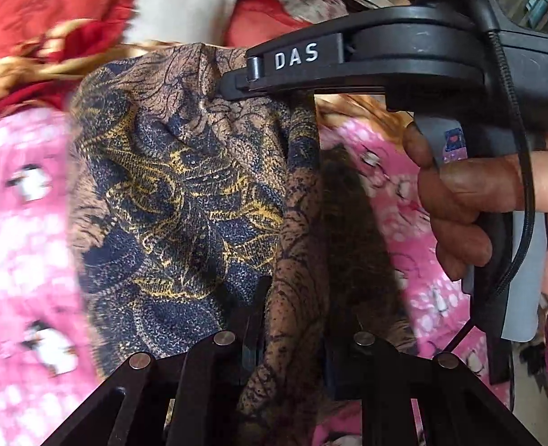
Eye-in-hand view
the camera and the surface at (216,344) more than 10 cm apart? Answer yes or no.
no

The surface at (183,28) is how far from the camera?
50.0 cm

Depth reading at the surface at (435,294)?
33.0 cm

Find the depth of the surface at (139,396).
5.4 cm

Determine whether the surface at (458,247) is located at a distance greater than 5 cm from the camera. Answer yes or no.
yes

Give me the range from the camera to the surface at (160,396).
6.3 cm

